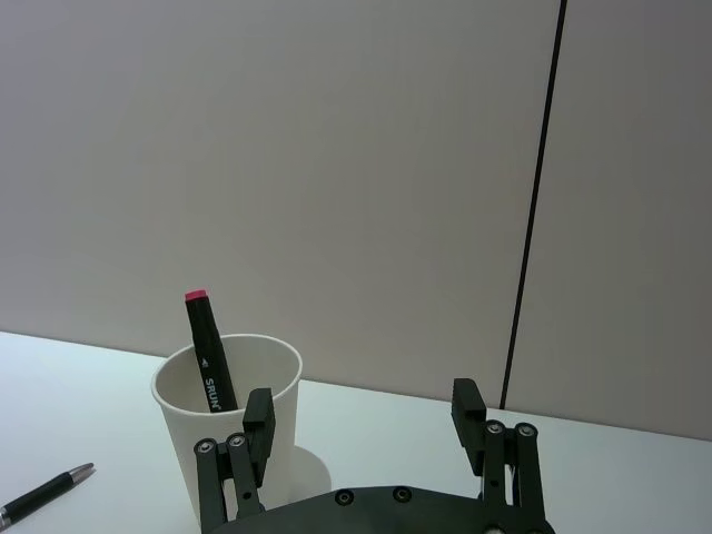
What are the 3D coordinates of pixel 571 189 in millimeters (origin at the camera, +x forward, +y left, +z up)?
(321, -160, 57)

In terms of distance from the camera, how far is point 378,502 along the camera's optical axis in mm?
102

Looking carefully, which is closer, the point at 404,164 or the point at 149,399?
the point at 404,164

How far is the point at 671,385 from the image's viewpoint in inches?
13.91

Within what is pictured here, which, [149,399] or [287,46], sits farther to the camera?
[149,399]

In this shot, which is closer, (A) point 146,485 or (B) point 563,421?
(A) point 146,485

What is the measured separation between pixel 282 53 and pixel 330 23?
1.77 inches

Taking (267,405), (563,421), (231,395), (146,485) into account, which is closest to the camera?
(267,405)

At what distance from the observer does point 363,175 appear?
35.8 cm

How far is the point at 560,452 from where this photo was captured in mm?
346

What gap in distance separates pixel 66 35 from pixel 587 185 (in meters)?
0.448

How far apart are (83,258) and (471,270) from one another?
1.296 ft

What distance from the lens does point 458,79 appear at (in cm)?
31.5

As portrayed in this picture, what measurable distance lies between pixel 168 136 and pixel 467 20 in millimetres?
265

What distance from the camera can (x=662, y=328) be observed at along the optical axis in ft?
1.113

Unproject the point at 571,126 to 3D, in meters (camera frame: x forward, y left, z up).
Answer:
(0.306, -0.153, 0.099)

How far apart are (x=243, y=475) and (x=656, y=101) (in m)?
0.331

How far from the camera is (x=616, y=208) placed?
1.040 ft

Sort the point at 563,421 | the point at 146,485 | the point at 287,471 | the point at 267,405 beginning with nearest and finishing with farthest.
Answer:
the point at 267,405 → the point at 287,471 → the point at 146,485 → the point at 563,421

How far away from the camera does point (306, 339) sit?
1.415 feet

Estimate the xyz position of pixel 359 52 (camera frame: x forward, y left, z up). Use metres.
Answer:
(0.326, -0.005, 0.160)

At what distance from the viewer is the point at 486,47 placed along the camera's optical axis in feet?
0.993
